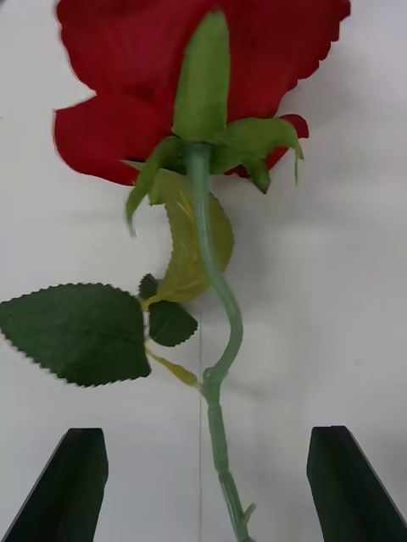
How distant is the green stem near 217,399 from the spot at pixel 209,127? 118 millimetres
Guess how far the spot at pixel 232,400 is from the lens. 158 millimetres
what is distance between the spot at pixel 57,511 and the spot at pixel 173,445 104 millimetres
